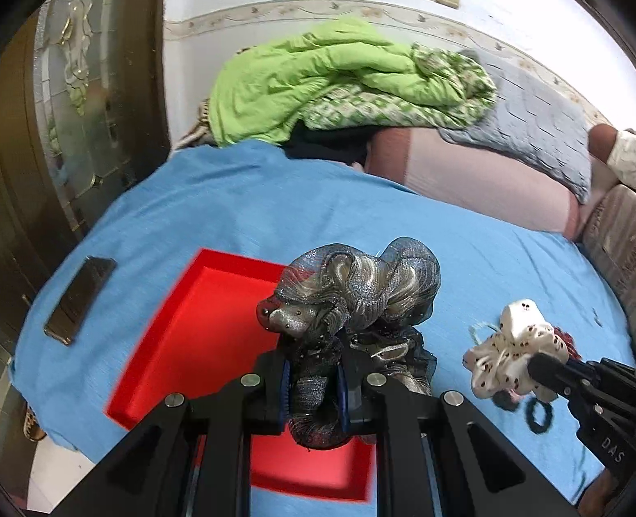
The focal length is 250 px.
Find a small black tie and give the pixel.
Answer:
[537, 417]

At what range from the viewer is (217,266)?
1.028 feet

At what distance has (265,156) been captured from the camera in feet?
1.919

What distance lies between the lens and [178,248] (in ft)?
1.134

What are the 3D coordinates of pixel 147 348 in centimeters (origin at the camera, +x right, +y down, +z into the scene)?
(-17.4, 9.0, 20.1)

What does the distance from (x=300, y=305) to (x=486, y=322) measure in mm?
336

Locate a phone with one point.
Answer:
(79, 299)

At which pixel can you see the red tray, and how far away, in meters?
(184, 336), 0.238 meters

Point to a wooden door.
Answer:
[61,115]

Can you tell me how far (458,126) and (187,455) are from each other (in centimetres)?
75.5

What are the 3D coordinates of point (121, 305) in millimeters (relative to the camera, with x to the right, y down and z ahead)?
(-259, 60, 252)

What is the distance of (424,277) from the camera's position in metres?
0.110

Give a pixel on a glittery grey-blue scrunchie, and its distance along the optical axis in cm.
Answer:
(357,295), 10.3 cm

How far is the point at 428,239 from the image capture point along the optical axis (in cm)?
44.5

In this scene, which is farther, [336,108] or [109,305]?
[336,108]

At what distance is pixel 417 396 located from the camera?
0.069 meters

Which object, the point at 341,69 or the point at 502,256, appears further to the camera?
the point at 341,69

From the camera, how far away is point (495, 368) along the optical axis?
12.7 cm

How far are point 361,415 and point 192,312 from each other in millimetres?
256

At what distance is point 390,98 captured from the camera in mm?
541

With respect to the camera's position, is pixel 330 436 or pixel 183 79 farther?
pixel 183 79

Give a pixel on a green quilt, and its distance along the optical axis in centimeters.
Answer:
[328,78], 56.1 centimeters

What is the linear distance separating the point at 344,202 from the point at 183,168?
1.314ft
